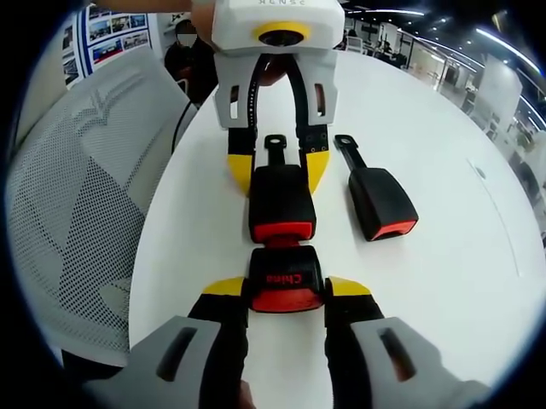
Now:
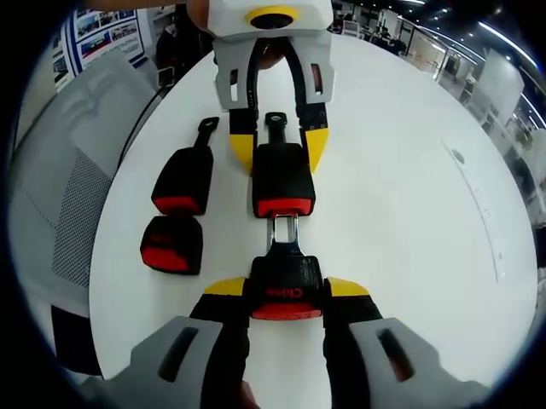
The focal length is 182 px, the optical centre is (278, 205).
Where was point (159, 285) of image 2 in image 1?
[262, 326]
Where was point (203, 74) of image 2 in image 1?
hidden
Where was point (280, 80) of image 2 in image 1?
hidden
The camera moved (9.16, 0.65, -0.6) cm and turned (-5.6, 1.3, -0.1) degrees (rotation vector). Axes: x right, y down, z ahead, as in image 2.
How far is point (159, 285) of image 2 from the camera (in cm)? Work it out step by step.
Match in image 1: (262, 326)
Lens distortion: too large to triangulate
Depth by eye ≈ 12.6 cm
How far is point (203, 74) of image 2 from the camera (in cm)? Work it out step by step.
Match in image 1: hidden, so can't triangulate
Depth by eye ≈ 36.0 cm
